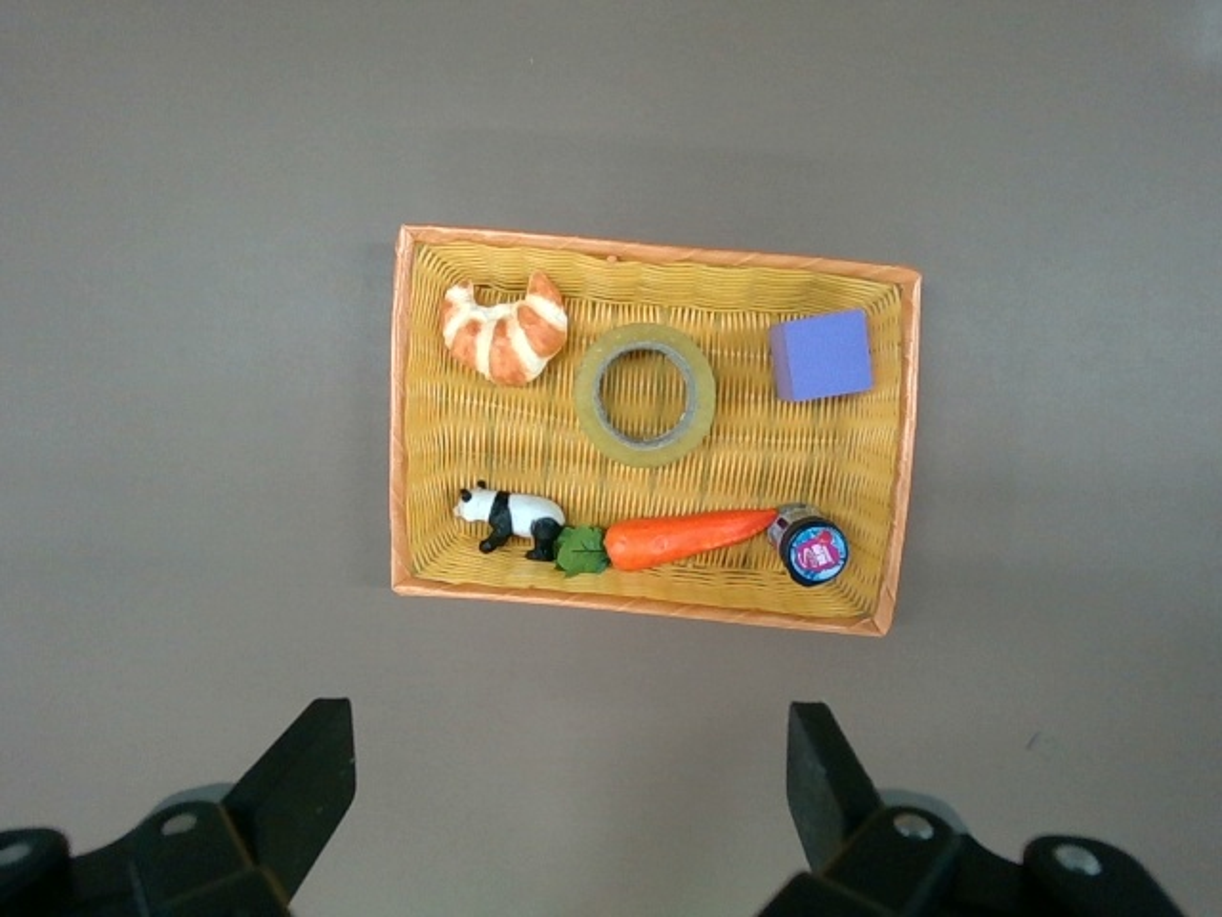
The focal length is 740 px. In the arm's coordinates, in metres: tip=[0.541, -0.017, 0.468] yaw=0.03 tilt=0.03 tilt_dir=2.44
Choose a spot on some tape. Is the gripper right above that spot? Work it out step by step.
Tape: at (642, 453)
Where the gripper would land: (617, 501)
Error right in the image ≈ 0.021 m
Error up in the image ≈ 0.042 m
Image right, in the arm's axes = (cos(yaw), sin(yaw)) = (cos(0.03), sin(0.03)) = (1.000, 0.030)
Image up, in the arm's axes = (-sin(yaw), cos(yaw)) = (-0.030, 1.000)
Move = error right × image right + error up × image up = 0.021 × (1.000, 0.030) + 0.042 × (-0.030, 1.000) = (0.020, 0.043) m
New position = tip + move = (0.541, -0.017) + (0.020, 0.043) = (0.561, 0.026) m
Length of the move = √(0.020² + 0.043²) = 0.047 m
Lined up (within 0.02 m)? 0.047 ≥ 0.02, so no
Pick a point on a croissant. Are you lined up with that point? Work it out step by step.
Croissant: at (506, 342)
Where the gripper would land: (617, 501)
Error right in the image ≈ -0.082 m
Error up in the image ≈ 0.131 m
Image right, in the arm's axes = (cos(yaw), sin(yaw)) = (cos(0.03), sin(0.03)) = (1.000, 0.030)
Image up, in the arm's axes = (-sin(yaw), cos(yaw)) = (-0.030, 1.000)
Move = error right × image right + error up × image up = -0.082 × (1.000, 0.030) + 0.131 × (-0.030, 1.000) = (-0.086, 0.129) m
New position = tip + move = (0.541, -0.017) + (-0.086, 0.129) = (0.455, 0.112) m
Length of the move = √((-0.086)² + 0.129²) = 0.155 m
Lined up (within 0.02 m)? 0.155 ≥ 0.02, so no
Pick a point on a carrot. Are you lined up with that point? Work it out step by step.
Carrot: at (638, 543)
Where the gripper would land: (617, 501)
Error right in the image ≈ 0.017 m
Error up in the image ≈ -0.032 m
Image right, in the arm's axes = (cos(yaw), sin(yaw)) = (cos(0.03), sin(0.03)) = (1.000, 0.030)
Image up, in the arm's axes = (-sin(yaw), cos(yaw)) = (-0.030, 1.000)
Move = error right × image right + error up × image up = 0.017 × (1.000, 0.030) + (-0.032) × (-0.030, 1.000) = (0.018, -0.031) m
New position = tip + move = (0.541, -0.017) + (0.018, -0.031) = (0.559, -0.048) m
Length of the move = √(0.018² + (-0.031)²) = 0.036 m
Lined up (within 0.02 m)? 0.036 ≥ 0.02, so no
